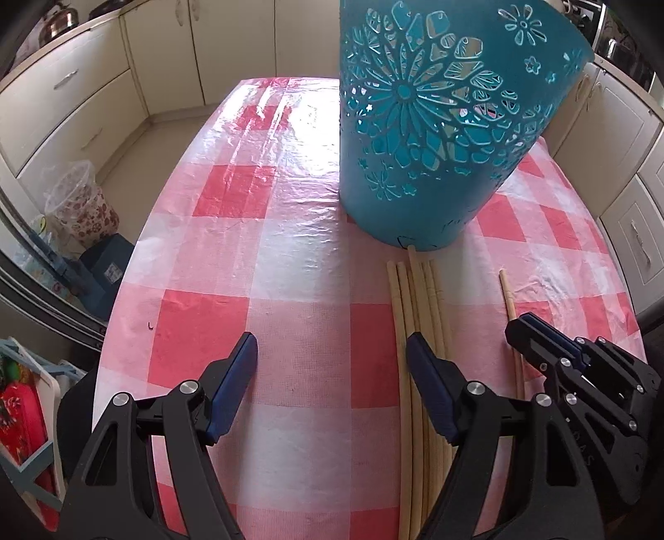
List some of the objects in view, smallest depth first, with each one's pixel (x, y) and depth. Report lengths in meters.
1. wooden stick: [406, 418], 0.110 m
2. wooden stick: [440, 347], 0.130 m
3. wooden stick: [448, 339], 0.134 m
4. wooden stick: [426, 326], 0.135 m
5. wooden stick: [508, 295], 0.148 m

